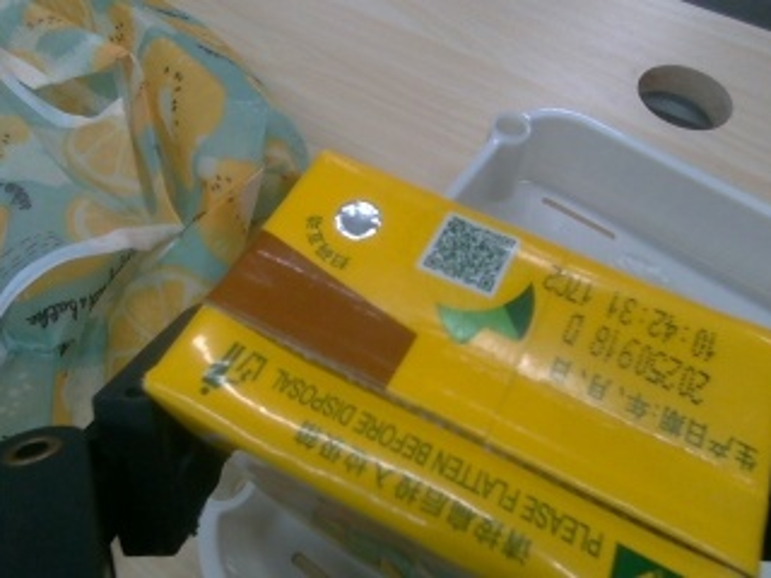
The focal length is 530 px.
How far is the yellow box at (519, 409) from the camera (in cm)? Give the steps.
True span ≈ 7.3 cm
Edge pixels: (218, 287), (765, 509)
Apparent span = sqrt((765 - 218)^2 + (509 - 287)^2) = 590 px
Depth = focal length * true span / apparent span = 530 * 7.3 / 590 = 6.6 cm
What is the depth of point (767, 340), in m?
0.070
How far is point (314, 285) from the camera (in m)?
0.073
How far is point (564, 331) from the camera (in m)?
0.070
